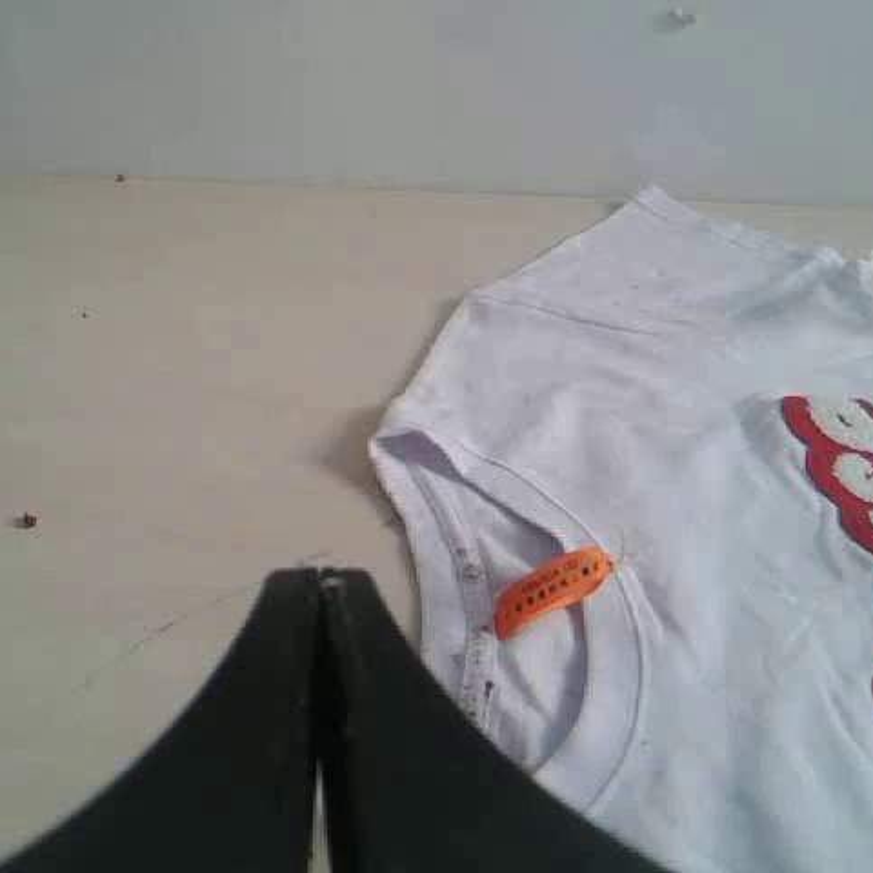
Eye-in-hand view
Operator: Align with the collar at <453, 566>: left or right?
Robot: Right
Operator: Distance of the collar at <453, 566> from the lens? Round it.
Robot: Approximately 14 in
